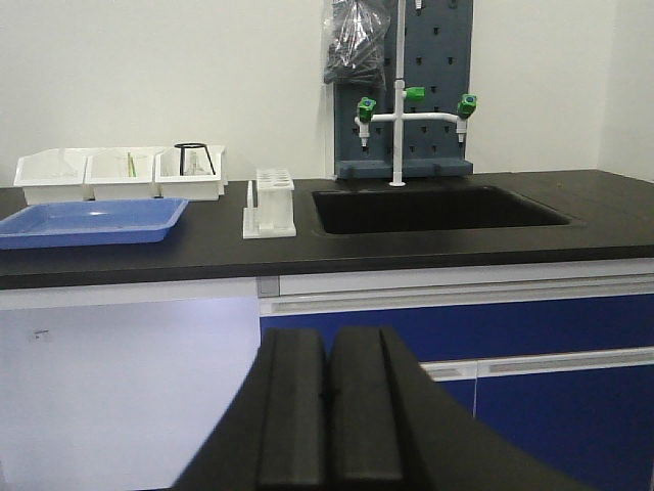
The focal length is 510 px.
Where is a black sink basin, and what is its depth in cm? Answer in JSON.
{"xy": [393, 210], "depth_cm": 135.4}
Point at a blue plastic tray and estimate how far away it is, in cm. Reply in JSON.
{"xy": [121, 220], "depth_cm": 108.2}
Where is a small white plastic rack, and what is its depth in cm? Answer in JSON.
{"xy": [269, 220], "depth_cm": 95.7}
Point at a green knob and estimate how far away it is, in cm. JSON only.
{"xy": [466, 106], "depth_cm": 117.3}
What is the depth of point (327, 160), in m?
1.515
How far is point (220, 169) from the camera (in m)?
1.241
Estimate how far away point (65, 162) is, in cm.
139.5
